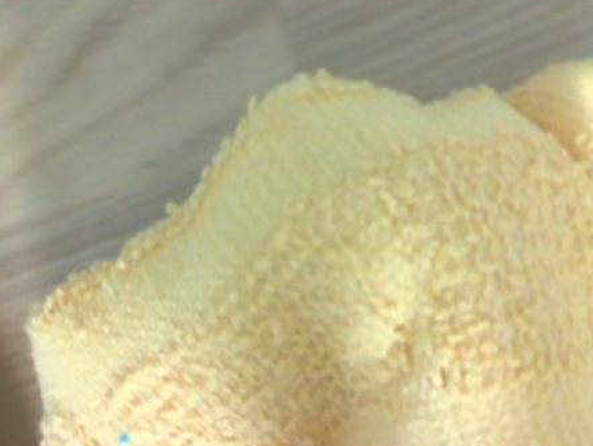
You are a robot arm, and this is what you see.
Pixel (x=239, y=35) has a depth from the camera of 166 mm.
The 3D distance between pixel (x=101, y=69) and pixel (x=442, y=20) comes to 70 mm.
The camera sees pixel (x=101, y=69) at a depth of 169 mm.
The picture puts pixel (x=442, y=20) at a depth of 162 mm.
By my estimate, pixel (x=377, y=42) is 164 mm from the camera.
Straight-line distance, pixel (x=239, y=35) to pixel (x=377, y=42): 28 mm.
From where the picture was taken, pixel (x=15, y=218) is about 171 mm away.
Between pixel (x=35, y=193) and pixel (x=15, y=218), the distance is 7 mm.
